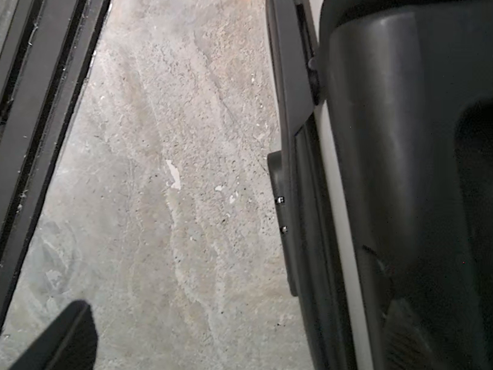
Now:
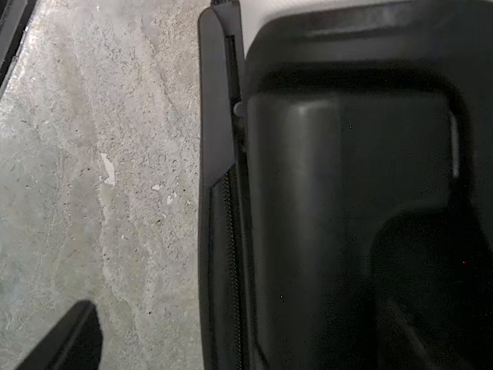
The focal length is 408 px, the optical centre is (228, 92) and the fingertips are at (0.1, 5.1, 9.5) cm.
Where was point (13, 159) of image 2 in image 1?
[89, 172]
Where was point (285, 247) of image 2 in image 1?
[377, 140]
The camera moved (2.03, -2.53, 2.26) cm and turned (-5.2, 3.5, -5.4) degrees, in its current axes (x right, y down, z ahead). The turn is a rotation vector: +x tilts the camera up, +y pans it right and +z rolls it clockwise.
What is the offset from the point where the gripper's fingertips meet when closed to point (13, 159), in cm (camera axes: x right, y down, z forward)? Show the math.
Same point in image 1: (89, 172)
Lens distortion: small
Without the rotation = (89, 172) rotated by (5.2, -3.5, 5.4) degrees = (57, 121)
Disparity in x = 57 - 13 = 44 px
Pixels from centre = 57 - 228 = -171 px
Depth = (focal length * move right - pixels from centre * move ahead) / disparity = (408 * 2.03 - (-171) * 2.26) / 44 = (828.24 - (-386.46)) / 44 = 1214.7 / 44 = 27.6 cm
Right of the camera ≈ -14.7 cm
Down from the camera ≈ 4.2 cm
Offset = (right, down, depth) - fingertips = (-14.7, 4.2, 27.6) - (0.1, 5.1, 9.5) = (-14.8, -0.9, 18.1) cm
Is that point where the fingertips would close? no
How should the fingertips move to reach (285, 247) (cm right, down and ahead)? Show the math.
Same point in image 1: (377, 140)
Lens distortion: small
Without the rotation = (377, 140) rotated by (5.2, -3.5, 5.4) degrees = (345, 114)
Disparity in y = 114 - 247 = -133 px
Pixels from centre = 114 - 92 = 22 px
Depth = (focal length * move down - pixels from centre * move ahead) / disparity = (408 * (-2.53) - 22 * 2.26) / (-133) = (-1032.24 - 49.72) / (-133) = -1081.96 / (-133) = 8.1 cm
Right of the camera ≈ 1.1 cm
Down from the camera ≈ 2.9 cm
Offset = (right, down, depth) - fingertips = (1.1, 2.9, 8.1) - (0.1, 5.1, 9.5) = (1.0, -2.2, -1.4) cm
Is that point where the fingertips would close? no
